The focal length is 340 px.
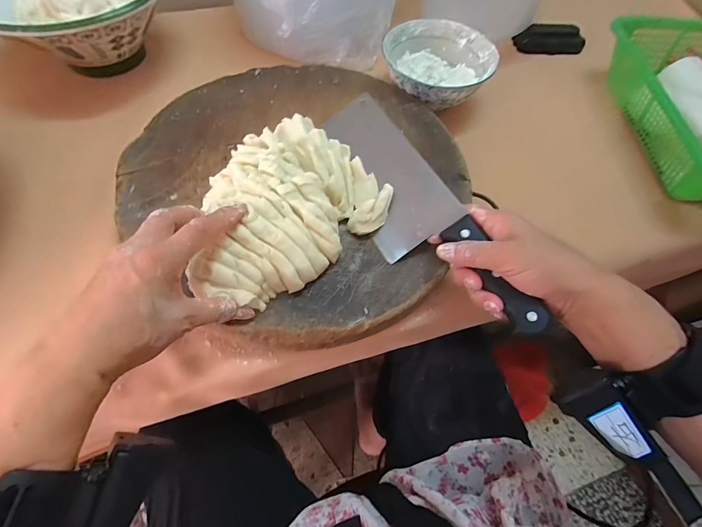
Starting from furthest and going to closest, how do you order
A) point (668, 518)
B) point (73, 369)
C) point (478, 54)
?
point (668, 518) > point (478, 54) > point (73, 369)

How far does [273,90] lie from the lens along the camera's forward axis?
414mm

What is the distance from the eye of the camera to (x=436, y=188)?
309mm

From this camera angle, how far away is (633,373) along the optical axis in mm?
239

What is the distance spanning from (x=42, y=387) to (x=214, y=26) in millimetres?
547

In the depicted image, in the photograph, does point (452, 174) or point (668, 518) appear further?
point (668, 518)

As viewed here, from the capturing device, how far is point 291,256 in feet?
0.906

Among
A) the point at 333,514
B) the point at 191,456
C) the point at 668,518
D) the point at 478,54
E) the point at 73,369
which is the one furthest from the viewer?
the point at 668,518

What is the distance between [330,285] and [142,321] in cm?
14.4

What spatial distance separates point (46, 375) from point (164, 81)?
0.466 meters

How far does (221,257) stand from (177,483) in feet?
0.895

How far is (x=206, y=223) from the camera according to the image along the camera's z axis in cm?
24.3

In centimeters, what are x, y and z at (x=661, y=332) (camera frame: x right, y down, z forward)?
(21.2, 4.7, 23.2)

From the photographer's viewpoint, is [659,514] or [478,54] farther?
[659,514]

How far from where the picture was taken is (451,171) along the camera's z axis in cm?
37.3

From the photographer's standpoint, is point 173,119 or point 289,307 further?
point 173,119

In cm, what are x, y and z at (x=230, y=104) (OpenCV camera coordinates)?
(-14.3, -18.8, 40.2)

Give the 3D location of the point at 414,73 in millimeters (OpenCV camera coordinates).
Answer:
(89, -265, 473)

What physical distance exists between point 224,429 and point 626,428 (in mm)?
418

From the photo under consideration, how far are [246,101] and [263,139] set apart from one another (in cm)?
10.2

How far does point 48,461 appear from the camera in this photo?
17.7 cm

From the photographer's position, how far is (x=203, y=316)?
246mm

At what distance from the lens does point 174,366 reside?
0.296 m
